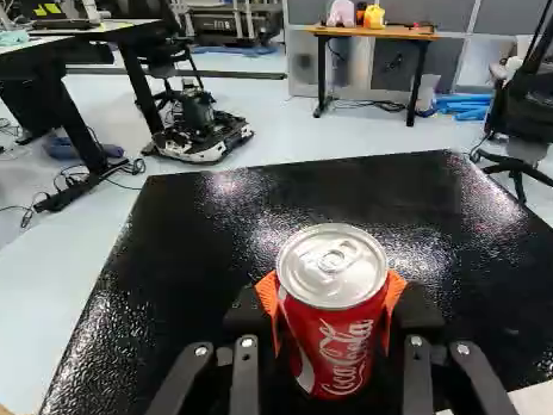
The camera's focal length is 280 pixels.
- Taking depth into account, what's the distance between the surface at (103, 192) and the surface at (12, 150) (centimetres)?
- 122.0 cm.
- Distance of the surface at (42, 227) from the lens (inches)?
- 68.2 in.
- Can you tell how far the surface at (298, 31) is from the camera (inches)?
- 112.9 in.
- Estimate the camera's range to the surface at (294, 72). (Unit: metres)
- 3.102 m.
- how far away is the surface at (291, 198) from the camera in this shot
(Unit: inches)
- 14.3 in.
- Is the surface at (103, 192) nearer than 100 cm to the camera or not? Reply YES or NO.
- NO.
